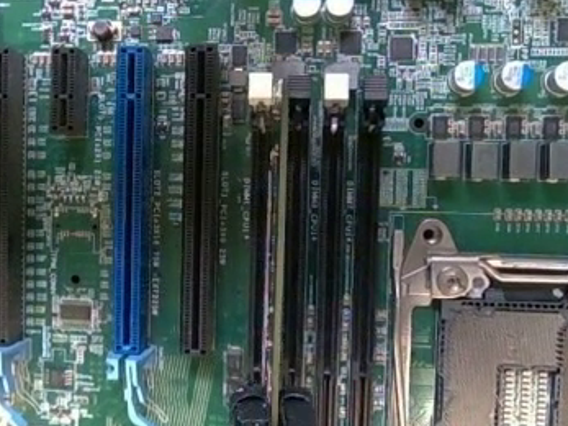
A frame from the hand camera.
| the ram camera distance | 19 centimetres |
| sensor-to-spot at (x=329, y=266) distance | 19 centimetres |
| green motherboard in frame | 1 |
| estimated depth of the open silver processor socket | 19 centimetres |
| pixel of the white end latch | (x=265, y=86) |
